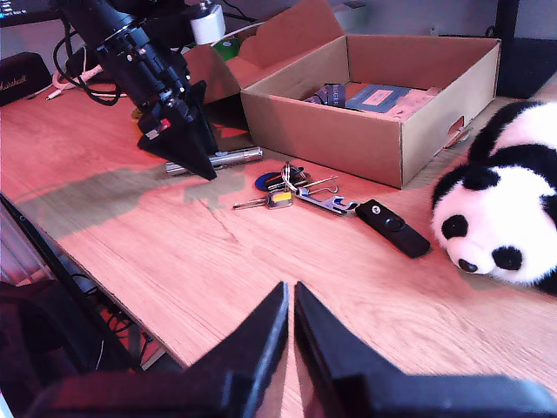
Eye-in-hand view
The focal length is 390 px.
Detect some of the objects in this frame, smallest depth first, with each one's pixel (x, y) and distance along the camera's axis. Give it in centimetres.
panda plush toy: [494, 214]; 24.1 cm
black remote control: [385, 221]; 31.8 cm
blue small box: [373, 97]; 51.7 cm
cardboard box: [304, 48]; 60.9 cm
black Marshall speaker: [23, 74]; 86.9 cm

